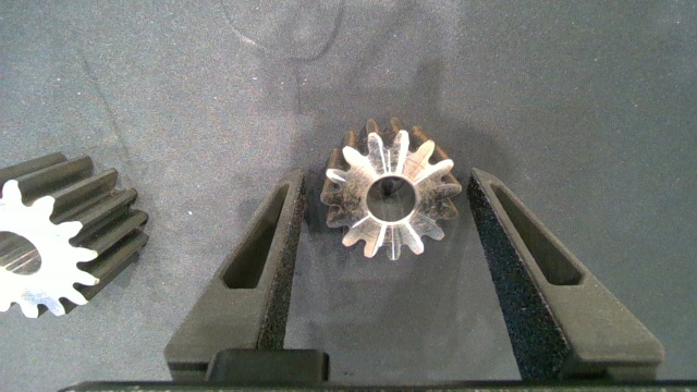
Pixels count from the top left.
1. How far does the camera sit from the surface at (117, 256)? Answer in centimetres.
12.4
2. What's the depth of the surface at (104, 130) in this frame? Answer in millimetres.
125
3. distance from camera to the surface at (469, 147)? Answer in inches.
4.9
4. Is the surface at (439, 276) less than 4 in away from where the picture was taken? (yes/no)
No.
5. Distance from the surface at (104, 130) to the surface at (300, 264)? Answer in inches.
3.4
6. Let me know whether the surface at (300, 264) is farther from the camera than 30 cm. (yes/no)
No.
